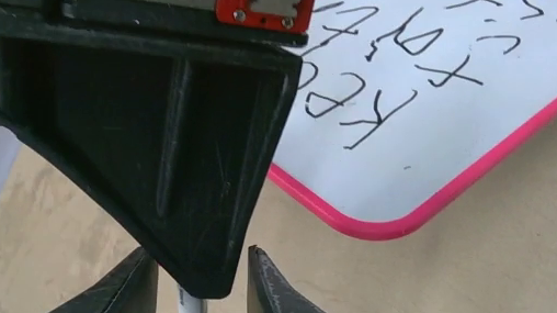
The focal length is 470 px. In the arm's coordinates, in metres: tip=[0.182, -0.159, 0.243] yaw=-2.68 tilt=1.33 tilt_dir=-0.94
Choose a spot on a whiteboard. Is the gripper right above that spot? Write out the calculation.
Whiteboard: pixel (468, 35)
Going straight down, the gripper lands at: (200, 260)
Error right in the image ≈ 0.088 m
Error up in the image ≈ 0.155 m
Image right, in the arm's axes = (cos(yaw), sin(yaw)) = (cos(-2.68), sin(-2.68)) = (-0.895, -0.445)
Image up, in the arm's axes = (-sin(yaw), cos(yaw)) = (0.445, -0.895)
Move = error right * image right + error up * image up = 0.088 * (-0.895, -0.445) + 0.155 * (0.445, -0.895) = (-0.010, -0.178) m
Target = tip + move = (0.182, -0.159) + (-0.010, -0.178) = (0.172, -0.337) m
Distance to move = sqrt((-0.010)^2 + (-0.178)^2) = 0.178 m
Lined up (within 0.02 m)? 0.178 >= 0.02, so no
